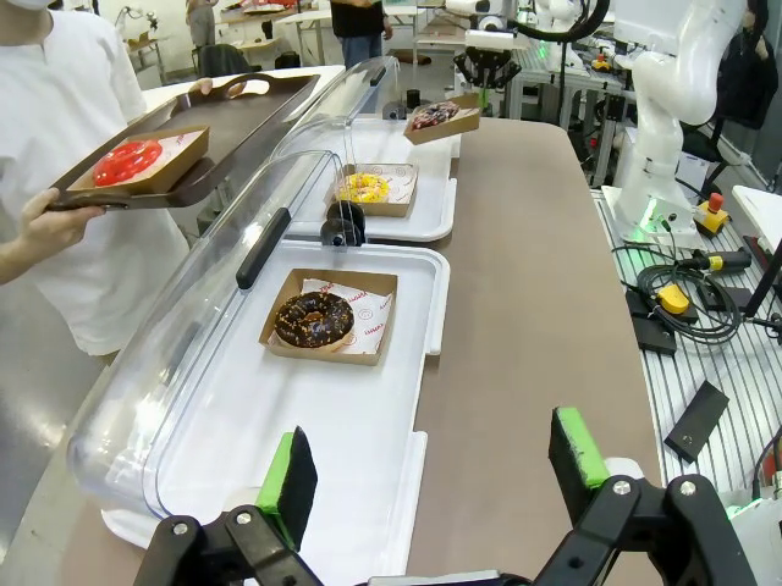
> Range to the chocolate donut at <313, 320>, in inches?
20 inches
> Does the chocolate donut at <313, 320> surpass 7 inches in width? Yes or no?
no
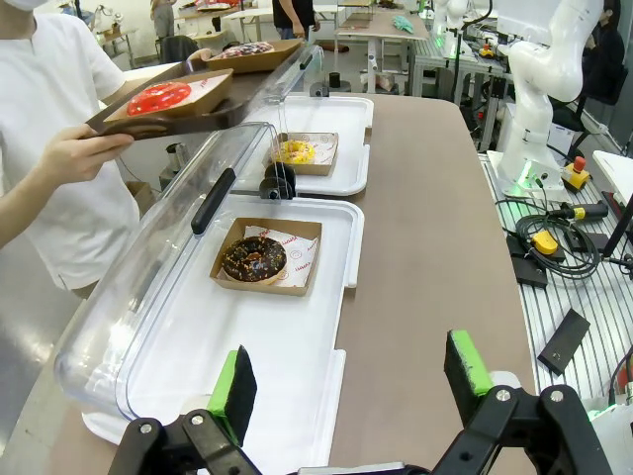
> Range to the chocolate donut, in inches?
20 inches
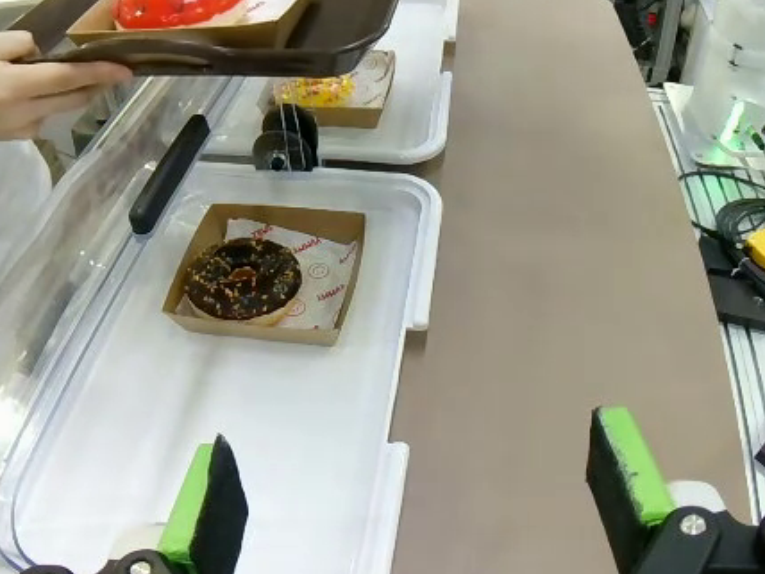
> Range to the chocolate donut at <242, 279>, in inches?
20 inches
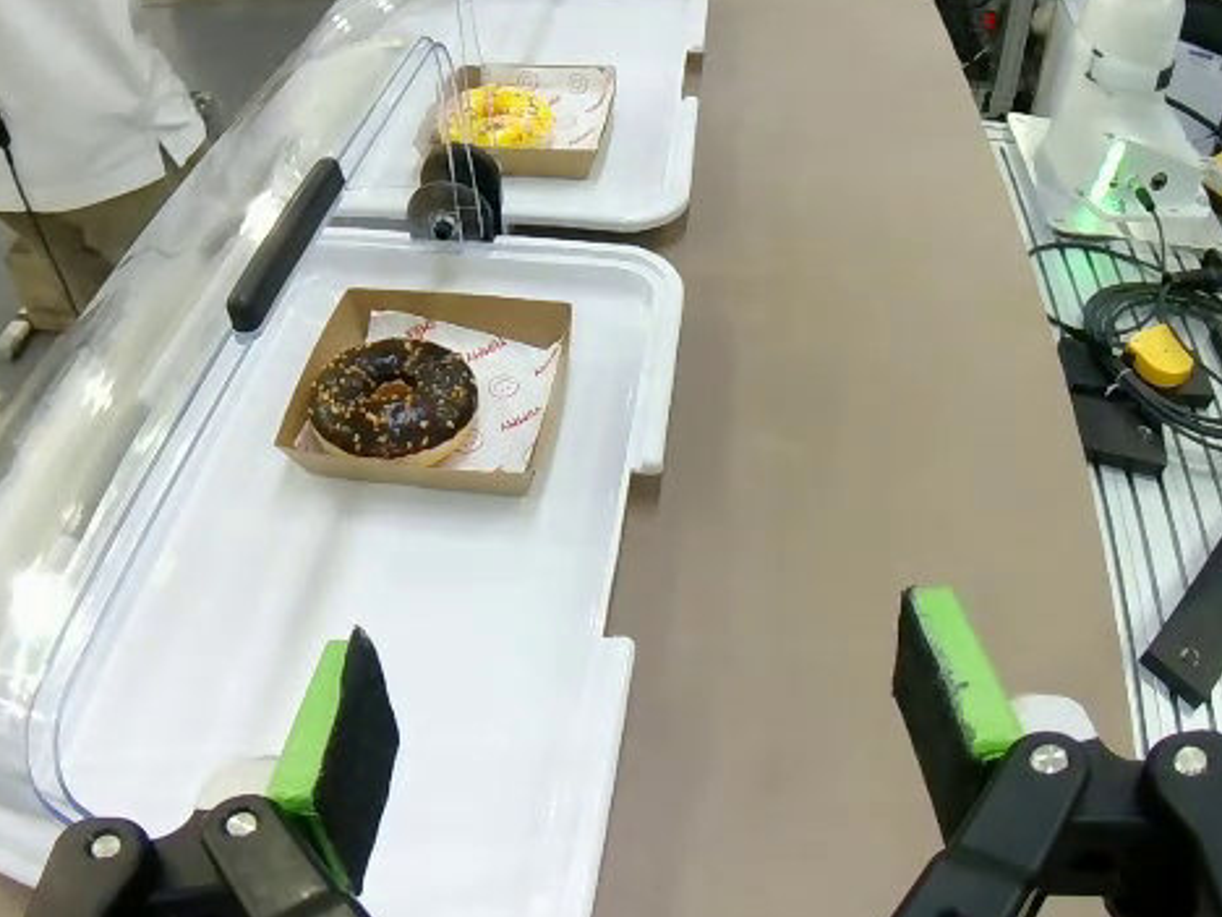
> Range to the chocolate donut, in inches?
20 inches
